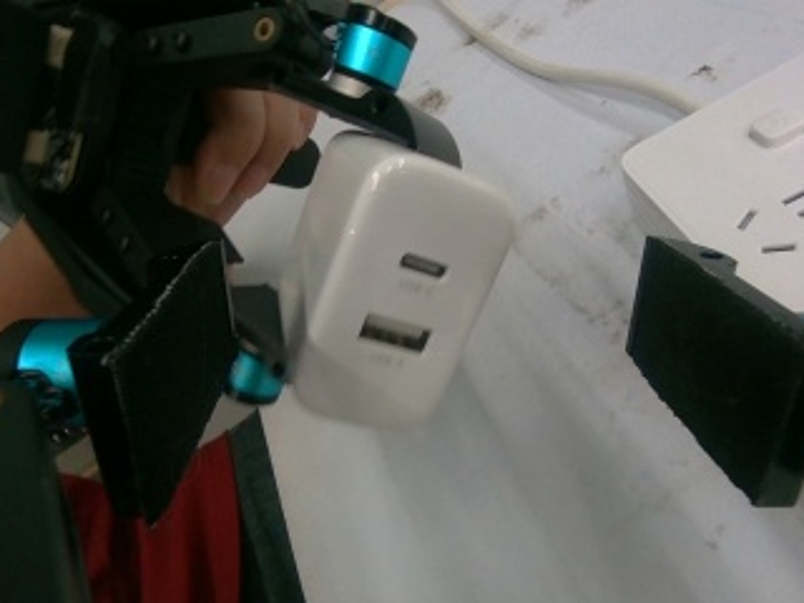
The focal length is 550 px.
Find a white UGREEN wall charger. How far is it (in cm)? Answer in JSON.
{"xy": [405, 229], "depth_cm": 10.7}
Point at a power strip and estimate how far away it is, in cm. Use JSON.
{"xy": [780, 179], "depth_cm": 16.2}
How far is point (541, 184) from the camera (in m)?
0.26
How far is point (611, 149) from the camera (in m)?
0.25
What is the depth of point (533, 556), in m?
0.16
